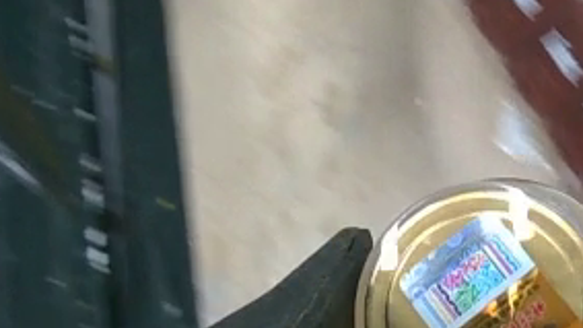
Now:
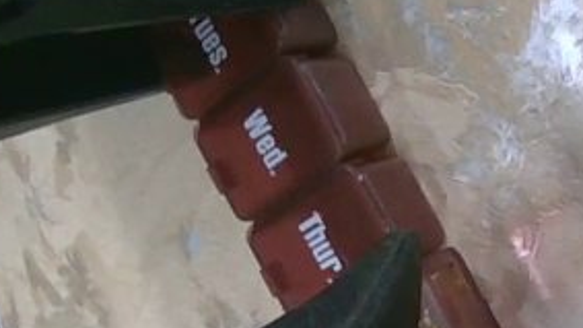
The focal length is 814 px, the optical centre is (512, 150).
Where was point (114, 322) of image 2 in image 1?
hidden
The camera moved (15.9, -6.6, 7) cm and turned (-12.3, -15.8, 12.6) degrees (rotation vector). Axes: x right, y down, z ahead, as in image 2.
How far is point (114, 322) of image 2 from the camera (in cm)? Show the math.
In image 1: hidden, so can't triangulate
Estimated depth ~ 26.2 cm
